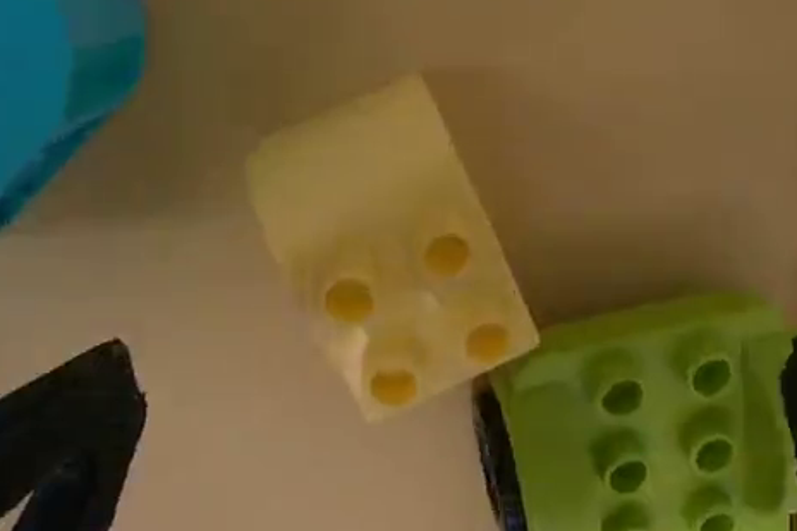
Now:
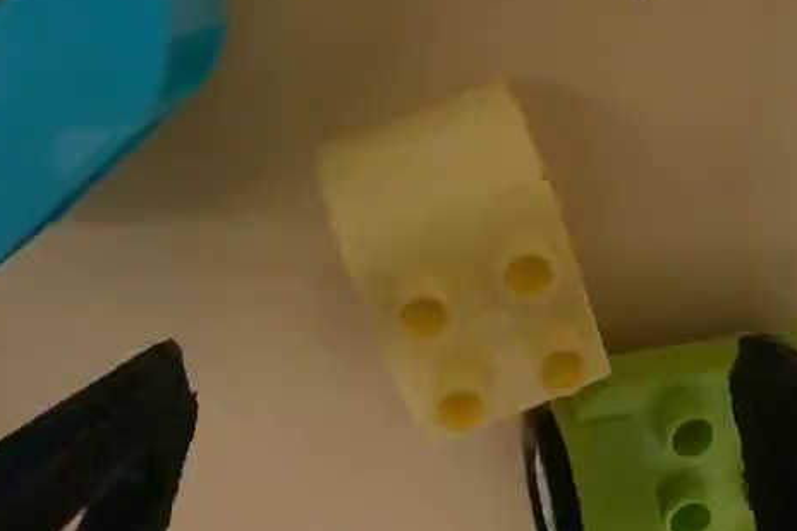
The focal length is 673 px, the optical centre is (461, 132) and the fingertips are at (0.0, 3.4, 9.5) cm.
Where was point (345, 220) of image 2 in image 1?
[269, 214]
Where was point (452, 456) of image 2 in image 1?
[401, 433]
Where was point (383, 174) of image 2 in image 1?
[305, 168]
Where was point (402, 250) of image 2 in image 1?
[324, 238]
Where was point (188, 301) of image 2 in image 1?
[135, 300]
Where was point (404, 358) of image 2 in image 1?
[334, 341]
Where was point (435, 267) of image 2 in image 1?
[357, 252]
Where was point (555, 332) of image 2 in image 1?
[479, 307]
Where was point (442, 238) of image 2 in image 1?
[361, 224]
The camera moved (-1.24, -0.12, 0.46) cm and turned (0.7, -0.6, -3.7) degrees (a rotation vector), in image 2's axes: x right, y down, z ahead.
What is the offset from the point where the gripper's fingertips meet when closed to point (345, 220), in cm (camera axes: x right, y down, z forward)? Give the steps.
Same point in image 1: (269, 214)
Lens distortion: small
With the camera's turn undone = (269, 214) rotated by (-0.7, 0.6, 3.7) degrees = (271, 210)
Shift in x = 271 − 345 = -74 px
Pixels from centre = 271 − 461 = -190 px
Depth = (focal length × move right − pixels from centre × move ahead) ÷ shift = (673 × (-1.24) − (-190) × 0.46) ÷ (-74) = (-834.52 − (-87.4)) ÷ (-74) = -747.12 ÷ (-74) = 10.1 cm
Right of the camera = (x − centre x) × depth ÷ focal length = (345 − 461) × 10.1 ÷ 673 = -1.7 cm
Down from the camera = (y − centre y) × depth ÷ focal length = (220 − 132) × 10.1 ÷ 673 = 1.3 cm
From the fingertips = (right, down, depth) − fingertips = (-1.7, 1.3, 10.1) − (0.0, 3.4, 9.5) = (-1.7, -2.1, 0.6) cm
Is that point where the fingertips would close? maybe
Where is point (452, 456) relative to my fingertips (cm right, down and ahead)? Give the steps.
Same point in image 1: (401, 433)
Lens distortion: small
With the camera's turn undone = (401, 433) rotated by (-0.7, 0.6, 3.7) degrees = (388, 438)
Shift in x = 388 − 452 = -64 px
Pixels from centre = 388 − 461 = -73 px
Depth = (focal length × move right − pixels from centre × move ahead) ÷ shift = (673 × (-1.24) − (-73) × 0.46) ÷ (-64) = (-834.52 − (-33.58)) ÷ (-64) = -800.94 ÷ (-64) = 12.5 cm
Right of the camera = (x − centre x) × depth ÷ focal length = (452 − 461) × 12.5 ÷ 673 = -0.2 cm
Down from the camera = (y − centre y) × depth ÷ focal length = (456 − 132) × 12.5 ÷ 673 = 6.0 cm
From the fingertips = (right, down, depth) − fingertips = (-0.2, 6.0, 12.5) − (0.0, 3.4, 9.5) = (-0.2, 2.6, 3.0) cm
Is that point where the fingertips would close? no
